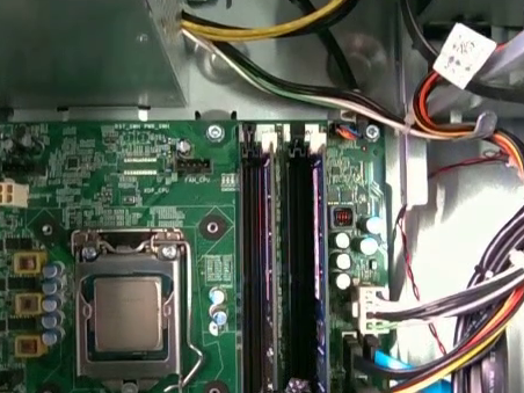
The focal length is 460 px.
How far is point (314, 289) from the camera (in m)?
0.20
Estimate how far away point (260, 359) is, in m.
0.21
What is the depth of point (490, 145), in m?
0.23
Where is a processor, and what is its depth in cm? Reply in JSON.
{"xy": [129, 312], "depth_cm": 20.3}
